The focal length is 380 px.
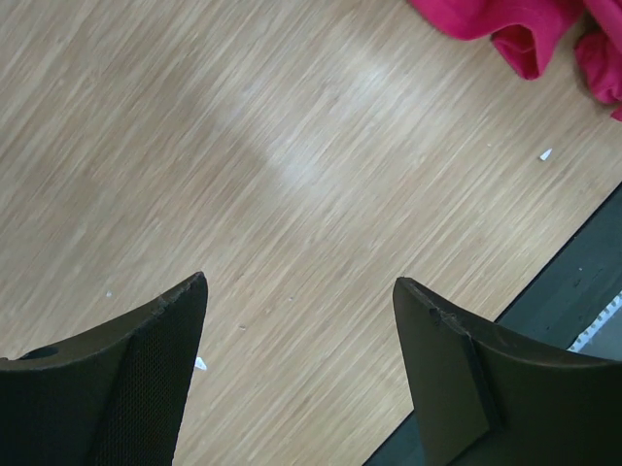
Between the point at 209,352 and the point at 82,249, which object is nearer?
the point at 82,249

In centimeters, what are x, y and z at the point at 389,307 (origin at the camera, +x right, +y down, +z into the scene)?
(7.0, 6.5, 34.3)

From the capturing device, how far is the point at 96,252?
0.855 ft

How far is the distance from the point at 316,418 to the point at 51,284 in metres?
0.254

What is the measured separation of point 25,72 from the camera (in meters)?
0.218

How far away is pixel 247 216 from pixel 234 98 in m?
0.083

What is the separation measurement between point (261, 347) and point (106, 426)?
25.5cm

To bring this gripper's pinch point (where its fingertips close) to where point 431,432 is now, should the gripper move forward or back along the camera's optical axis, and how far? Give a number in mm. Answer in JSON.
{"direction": "back", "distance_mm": 42}

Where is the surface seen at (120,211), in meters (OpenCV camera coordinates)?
(-0.129, -0.016, 0.256)

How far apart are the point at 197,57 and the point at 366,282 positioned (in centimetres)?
21.3

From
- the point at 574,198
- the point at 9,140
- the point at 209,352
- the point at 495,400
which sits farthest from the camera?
the point at 574,198

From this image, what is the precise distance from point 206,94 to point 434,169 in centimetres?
18.4

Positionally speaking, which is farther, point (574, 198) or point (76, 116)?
point (574, 198)

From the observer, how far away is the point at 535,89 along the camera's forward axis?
1.019ft

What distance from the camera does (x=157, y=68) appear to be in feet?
0.770

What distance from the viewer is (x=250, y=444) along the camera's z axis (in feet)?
1.156

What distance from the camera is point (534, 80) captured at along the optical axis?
30.7 centimetres

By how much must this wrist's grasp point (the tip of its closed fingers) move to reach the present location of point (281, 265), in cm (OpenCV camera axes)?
(-2.1, 0.6, 15.2)

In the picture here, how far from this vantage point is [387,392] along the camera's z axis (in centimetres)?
37.7

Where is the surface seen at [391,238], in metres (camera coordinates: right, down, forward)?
(0.066, 0.003, 0.320)

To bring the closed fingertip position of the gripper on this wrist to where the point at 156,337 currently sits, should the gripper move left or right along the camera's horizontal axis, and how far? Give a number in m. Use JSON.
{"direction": "left", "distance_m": 0.036}

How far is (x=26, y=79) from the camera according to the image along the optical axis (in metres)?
0.219

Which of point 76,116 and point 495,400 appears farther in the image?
point 76,116

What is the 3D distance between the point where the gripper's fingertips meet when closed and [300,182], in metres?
0.146

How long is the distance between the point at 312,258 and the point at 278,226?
4.0cm

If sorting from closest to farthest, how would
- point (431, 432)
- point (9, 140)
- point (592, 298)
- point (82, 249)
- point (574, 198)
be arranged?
point (431, 432)
point (9, 140)
point (82, 249)
point (574, 198)
point (592, 298)

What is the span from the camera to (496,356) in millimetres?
72
